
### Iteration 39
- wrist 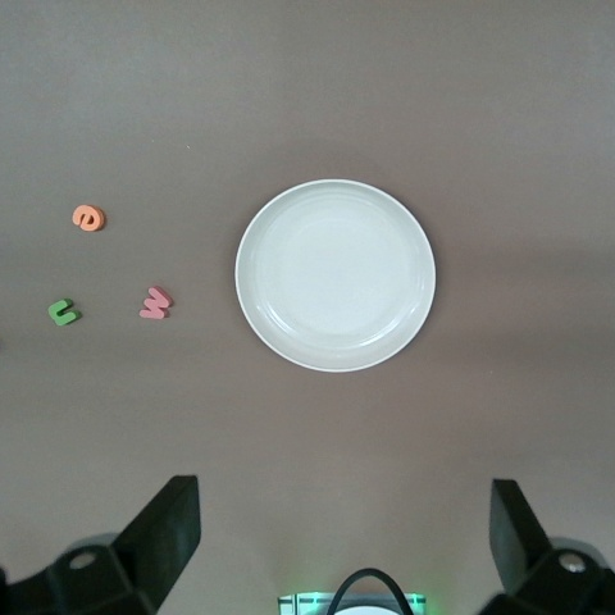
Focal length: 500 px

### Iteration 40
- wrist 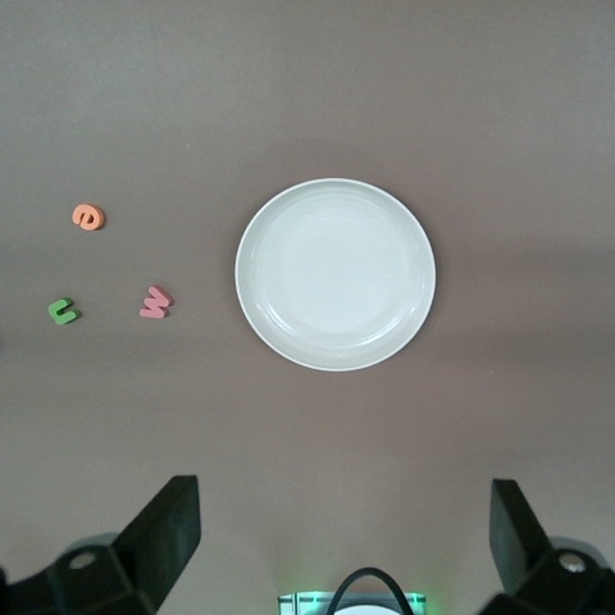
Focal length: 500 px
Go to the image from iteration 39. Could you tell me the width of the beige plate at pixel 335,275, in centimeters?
19.9
